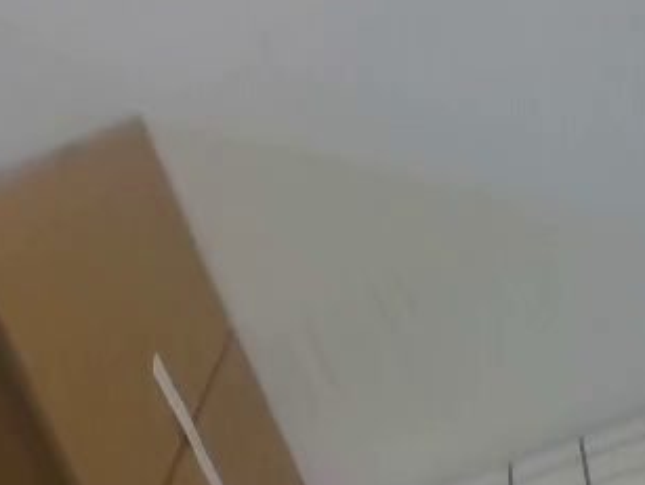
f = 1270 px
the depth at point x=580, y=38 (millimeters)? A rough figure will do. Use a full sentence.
The camera sees point x=580, y=38 at a depth of 712 mm.
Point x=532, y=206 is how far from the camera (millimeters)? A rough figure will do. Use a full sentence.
Point x=532, y=206 sits 743 mm from the camera.
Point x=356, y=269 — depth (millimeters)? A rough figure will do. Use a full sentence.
Point x=356, y=269 appears at a camera distance of 765 mm.
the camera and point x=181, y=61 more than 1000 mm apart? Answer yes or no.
No.
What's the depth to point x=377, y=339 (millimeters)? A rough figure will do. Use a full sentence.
Point x=377, y=339 lies at roughly 776 mm from the camera.
